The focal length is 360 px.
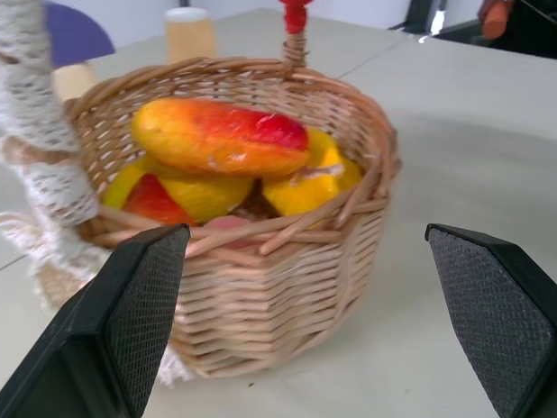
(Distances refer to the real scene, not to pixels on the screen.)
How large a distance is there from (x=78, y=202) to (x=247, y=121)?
0.113 m

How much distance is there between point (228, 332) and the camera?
0.543 ft

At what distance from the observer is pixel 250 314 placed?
0.526 feet

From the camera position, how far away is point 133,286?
6.8 cm

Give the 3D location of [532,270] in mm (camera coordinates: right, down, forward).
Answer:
(50, 12, 69)

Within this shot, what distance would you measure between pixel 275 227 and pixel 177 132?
110 mm

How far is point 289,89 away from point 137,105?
0.114m

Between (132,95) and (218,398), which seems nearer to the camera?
(218,398)

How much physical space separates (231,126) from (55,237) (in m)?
0.116

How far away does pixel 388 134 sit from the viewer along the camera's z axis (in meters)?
0.193

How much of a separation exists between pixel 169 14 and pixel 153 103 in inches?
10.46

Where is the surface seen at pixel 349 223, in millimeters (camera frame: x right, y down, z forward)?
(31, 6, 155)

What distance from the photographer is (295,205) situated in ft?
0.727

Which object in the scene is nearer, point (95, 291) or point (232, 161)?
point (95, 291)

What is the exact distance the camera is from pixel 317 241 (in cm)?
14.8

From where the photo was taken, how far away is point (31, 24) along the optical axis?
0.324ft

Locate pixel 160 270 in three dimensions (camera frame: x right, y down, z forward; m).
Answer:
(-0.027, 0.014, 0.083)

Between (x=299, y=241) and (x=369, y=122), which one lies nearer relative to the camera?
(x=299, y=241)

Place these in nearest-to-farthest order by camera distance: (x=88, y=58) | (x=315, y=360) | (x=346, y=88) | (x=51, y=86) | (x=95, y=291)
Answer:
(x=95, y=291) < (x=51, y=86) < (x=315, y=360) < (x=346, y=88) < (x=88, y=58)

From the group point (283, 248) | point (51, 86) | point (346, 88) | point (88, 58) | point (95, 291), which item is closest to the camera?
point (95, 291)

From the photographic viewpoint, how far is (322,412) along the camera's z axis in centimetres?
17.2

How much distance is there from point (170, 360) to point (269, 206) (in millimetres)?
116

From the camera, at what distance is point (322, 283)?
0.169m
